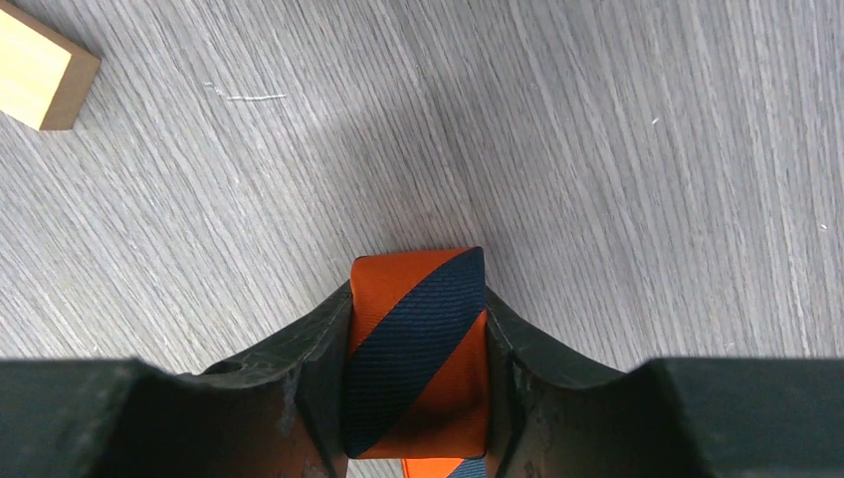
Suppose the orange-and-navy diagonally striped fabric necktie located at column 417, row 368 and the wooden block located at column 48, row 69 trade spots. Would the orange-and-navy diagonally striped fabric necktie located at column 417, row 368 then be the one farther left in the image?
yes
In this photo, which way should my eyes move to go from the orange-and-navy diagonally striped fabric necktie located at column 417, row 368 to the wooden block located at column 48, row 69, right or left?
left
